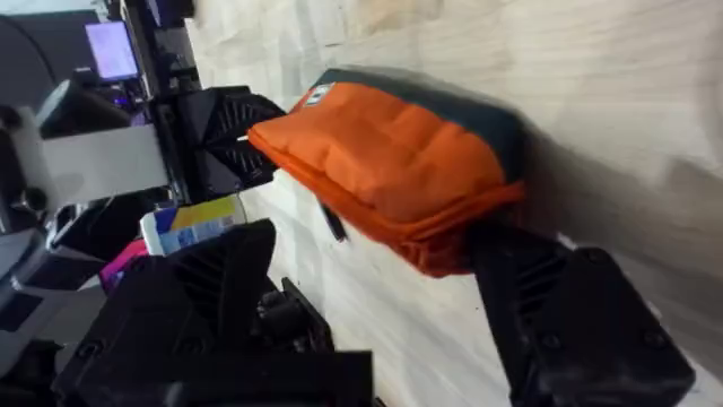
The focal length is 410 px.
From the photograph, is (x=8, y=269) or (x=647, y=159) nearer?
(x=647, y=159)

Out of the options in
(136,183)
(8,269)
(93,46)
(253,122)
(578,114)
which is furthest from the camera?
(93,46)

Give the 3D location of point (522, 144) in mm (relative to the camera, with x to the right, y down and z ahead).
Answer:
(77, -26, 204)

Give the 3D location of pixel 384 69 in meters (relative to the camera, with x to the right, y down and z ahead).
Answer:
(0.013, -0.093, 0.298)

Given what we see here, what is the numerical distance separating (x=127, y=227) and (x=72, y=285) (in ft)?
0.291

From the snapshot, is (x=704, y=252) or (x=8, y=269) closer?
(x=704, y=252)

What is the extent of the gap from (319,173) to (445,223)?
0.084m

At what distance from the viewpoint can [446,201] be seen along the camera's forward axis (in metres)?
0.180

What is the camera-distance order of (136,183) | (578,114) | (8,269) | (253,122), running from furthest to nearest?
(8,269) > (136,183) > (253,122) > (578,114)

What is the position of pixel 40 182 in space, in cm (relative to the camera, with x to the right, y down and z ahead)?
(-26.2, -1.2, 33.1)

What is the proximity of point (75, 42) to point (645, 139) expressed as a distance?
408.5cm

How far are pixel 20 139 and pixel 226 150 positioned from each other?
0.157 m

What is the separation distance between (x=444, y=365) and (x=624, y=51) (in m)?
0.273

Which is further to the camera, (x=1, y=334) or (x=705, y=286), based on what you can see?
(x=1, y=334)

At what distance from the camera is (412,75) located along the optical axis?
10.64 inches

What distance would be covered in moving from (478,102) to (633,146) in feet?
0.267

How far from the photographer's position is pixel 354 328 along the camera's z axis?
1.701 ft

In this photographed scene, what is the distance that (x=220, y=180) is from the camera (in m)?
0.353

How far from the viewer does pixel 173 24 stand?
0.857 metres

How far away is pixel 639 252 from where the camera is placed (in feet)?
0.561

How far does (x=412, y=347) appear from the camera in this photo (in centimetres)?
38.6

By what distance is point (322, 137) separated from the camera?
0.754ft

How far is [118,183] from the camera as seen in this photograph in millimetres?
355
